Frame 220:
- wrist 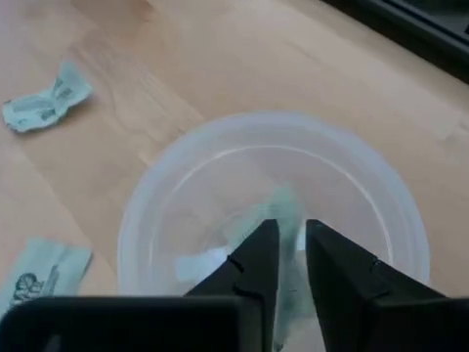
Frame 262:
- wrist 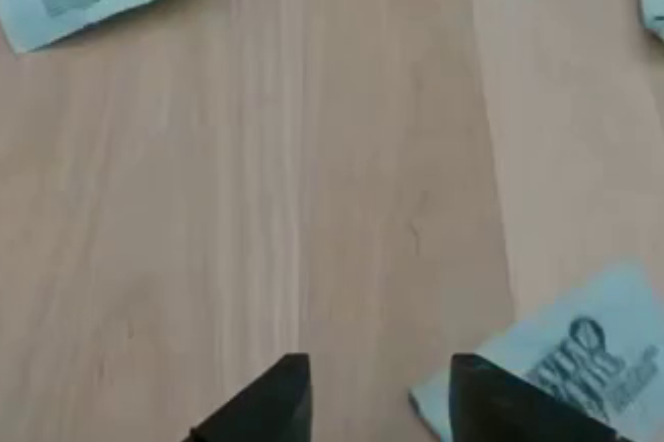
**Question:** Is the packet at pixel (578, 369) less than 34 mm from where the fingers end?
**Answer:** no

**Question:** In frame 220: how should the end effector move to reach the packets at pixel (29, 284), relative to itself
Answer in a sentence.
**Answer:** Using the gripper's own axes, the move from the fingertips to the packets at pixel (29, 284) is 120 mm left, 44 mm down and 26 mm forward.

